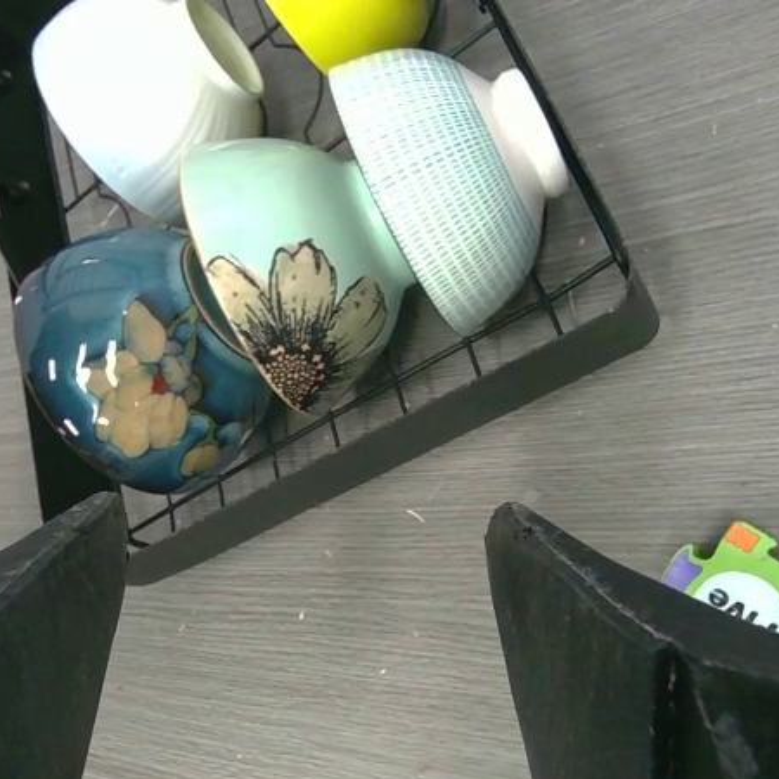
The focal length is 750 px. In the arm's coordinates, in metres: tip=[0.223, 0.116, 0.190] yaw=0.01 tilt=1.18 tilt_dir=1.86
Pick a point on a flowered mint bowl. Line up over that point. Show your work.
Flowered mint bowl: pixel (288, 277)
Spot straight below the gripper: (567, 554)
Offset right in the image ≈ -0.056 m
Offset up in the image ≈ 0.091 m
Image right, in the arm's axes = (cos(yaw), sin(yaw)) = (cos(0.01), sin(0.01)) = (1.000, 0.010)
Image up, in the arm's axes = (-sin(yaw), cos(yaw)) = (-0.010, 1.000)
Move = offset right * image right + offset up * image up = -0.056 * (1.000, 0.010) + 0.091 * (-0.010, 1.000) = (-0.057, 0.090) m
Target = tip + move = (0.223, 0.116) + (-0.057, 0.090) = (0.166, 0.206) m
Length of the move = sqrt((-0.057)^2 + 0.090^2) = 0.107 m
Lined up before the move (within 0.02 m)? 0.107 >= 0.02, so no
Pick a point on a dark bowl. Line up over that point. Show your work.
Dark bowl: pixel (132, 371)
Spot straight below the gripper: (567, 554)
Offset right in the image ≈ -0.125 m
Offset up in the image ≈ 0.067 m
Image right, in the arm's axes = (cos(yaw), sin(yaw)) = (cos(0.01), sin(0.01)) = (1.000, 0.010)
Image up, in the arm's axes = (-sin(yaw), cos(yaw)) = (-0.010, 1.000)
Move = offset right * image right + offset up * image up = -0.125 * (1.000, 0.010) + 0.067 * (-0.010, 1.000) = (-0.126, 0.066) m
Target = tip + move = (0.223, 0.116) + (-0.126, 0.066) = (0.097, 0.182) m
Length of the move = sqrt((-0.126)^2 + 0.066^2) = 0.142 m
Lined up before the move (within 0.02 m)? 0.142 >= 0.02, so no
